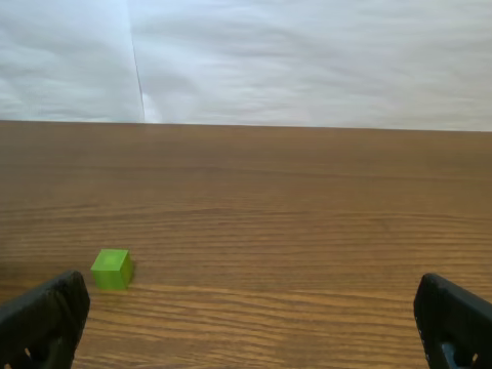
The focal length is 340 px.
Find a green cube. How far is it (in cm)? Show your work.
Location: (113, 264)
Opposite edges: (91, 269), (132, 269)
Apparent size = 132 - 91 = 41 px
Physical size ~ 3.6 cm
Depth = focal length * physical size / apparent size = 340 * 3.6 / 41 = 29.9 cm
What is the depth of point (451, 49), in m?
0.551
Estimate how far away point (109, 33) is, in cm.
56.2
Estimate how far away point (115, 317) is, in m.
0.285
